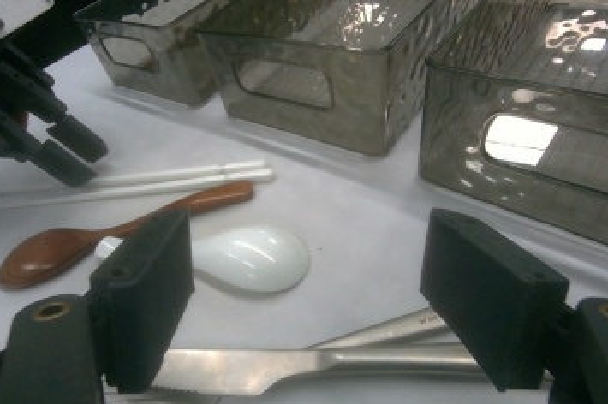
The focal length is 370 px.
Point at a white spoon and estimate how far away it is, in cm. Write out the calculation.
Position in the image: (254, 257)
Endpoints: (250, 226), (250, 290)
Span in pixels = 290 - 226 = 64 px
Physical span ≈ 3.9 cm
Depth = focal length × physical span / span in pixels = 370 × 3.9 / 64 = 22.5 cm
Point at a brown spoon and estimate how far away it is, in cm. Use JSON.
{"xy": [50, 252], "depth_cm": 24.1}
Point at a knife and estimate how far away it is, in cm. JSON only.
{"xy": [237, 372], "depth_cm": 16.2}
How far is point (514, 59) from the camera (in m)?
0.29
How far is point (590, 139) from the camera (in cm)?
21.8
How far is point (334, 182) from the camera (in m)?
0.24
